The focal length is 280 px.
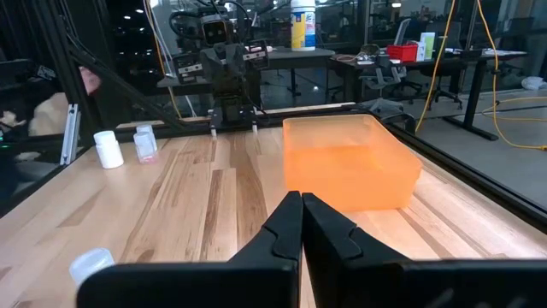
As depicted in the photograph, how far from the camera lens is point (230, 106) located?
0.72 meters

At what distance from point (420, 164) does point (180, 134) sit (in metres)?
0.59

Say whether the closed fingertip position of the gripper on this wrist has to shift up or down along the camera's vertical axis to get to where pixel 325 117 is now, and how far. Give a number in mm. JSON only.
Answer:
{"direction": "up", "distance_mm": 97}

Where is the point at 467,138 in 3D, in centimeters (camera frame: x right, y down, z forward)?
(187.1, -16.3, 270.5)

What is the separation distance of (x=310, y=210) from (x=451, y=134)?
326.9cm

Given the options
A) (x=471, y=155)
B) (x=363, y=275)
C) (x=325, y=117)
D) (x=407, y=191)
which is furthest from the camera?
(x=471, y=155)

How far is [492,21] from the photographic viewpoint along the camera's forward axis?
3.48 m

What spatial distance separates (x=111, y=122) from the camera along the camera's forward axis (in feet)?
2.46

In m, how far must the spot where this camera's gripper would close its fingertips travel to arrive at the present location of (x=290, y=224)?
0.03

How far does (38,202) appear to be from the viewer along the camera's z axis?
462mm

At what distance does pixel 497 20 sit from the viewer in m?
3.48

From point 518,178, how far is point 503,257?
2.26 m

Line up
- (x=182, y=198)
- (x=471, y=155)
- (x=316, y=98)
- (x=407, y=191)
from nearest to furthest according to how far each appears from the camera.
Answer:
(x=407, y=191) < (x=182, y=198) < (x=471, y=155) < (x=316, y=98)

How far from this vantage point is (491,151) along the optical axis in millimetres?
2419

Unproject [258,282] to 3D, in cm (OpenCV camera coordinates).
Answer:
(-0.3, 1.6, 3.5)

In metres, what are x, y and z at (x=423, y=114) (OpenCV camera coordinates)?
(1.546, -0.430, 2.928)

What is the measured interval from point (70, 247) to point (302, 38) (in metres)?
1.20

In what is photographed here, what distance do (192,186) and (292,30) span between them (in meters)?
1.04

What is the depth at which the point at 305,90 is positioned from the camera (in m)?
3.33

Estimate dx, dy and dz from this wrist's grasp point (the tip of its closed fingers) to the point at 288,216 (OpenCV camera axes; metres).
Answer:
(-0.007, 0.000, -0.027)

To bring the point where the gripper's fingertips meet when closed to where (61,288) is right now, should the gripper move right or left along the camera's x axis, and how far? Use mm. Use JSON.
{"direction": "left", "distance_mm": 241}

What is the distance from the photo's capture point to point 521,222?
0.35 m

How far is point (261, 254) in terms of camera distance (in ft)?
0.20

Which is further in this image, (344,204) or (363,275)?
(344,204)

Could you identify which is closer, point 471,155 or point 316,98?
point 471,155

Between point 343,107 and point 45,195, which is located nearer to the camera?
point 45,195

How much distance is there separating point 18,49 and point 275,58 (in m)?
2.00
